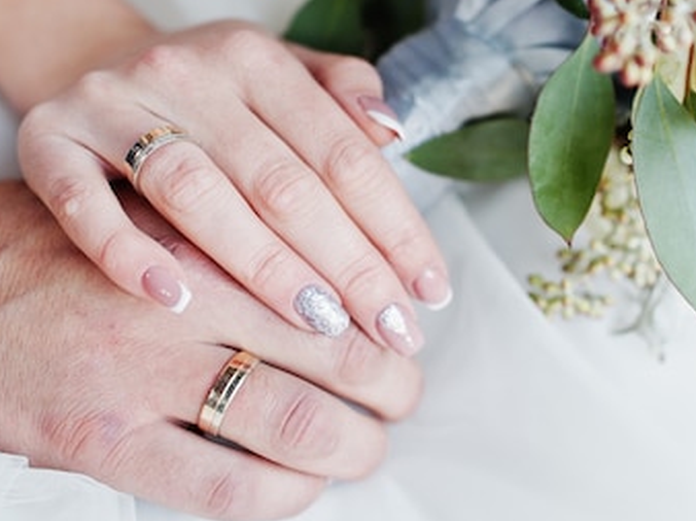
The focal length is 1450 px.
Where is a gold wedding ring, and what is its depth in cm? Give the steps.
Pixel: (225, 392)
Endpoints: (202, 431), (248, 351)
Size in the image = √((248 - 202)² + (431 - 351)²) = 92 px
True size ≈ 2.3 cm
Distance = focal length × true size / size in the image = 1450 × 2.3 / 92 = 36.2 cm
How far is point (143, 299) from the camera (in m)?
0.365
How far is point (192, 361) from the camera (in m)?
0.366
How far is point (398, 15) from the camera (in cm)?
47.8
